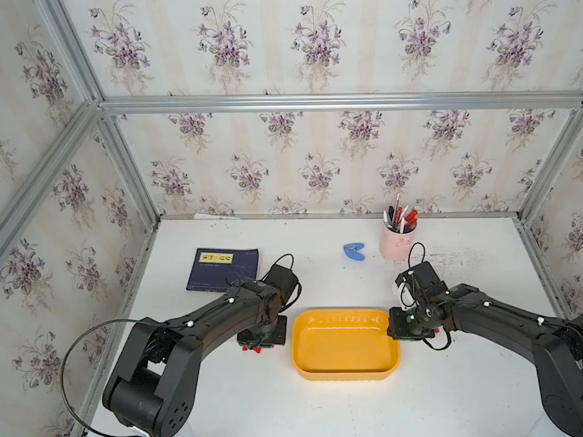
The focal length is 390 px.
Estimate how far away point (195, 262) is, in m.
1.096
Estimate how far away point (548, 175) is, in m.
1.134
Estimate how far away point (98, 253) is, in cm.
99.8
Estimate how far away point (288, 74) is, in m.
0.942
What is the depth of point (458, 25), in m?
0.865
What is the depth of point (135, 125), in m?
1.020
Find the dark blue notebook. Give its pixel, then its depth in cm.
(212, 270), 107.9 cm
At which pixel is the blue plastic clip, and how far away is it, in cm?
(352, 250), 112.6 cm
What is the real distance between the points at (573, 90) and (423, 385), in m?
0.807
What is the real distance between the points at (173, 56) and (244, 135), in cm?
24.5
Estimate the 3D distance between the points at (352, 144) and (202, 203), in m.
0.502
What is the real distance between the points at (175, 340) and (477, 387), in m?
0.689
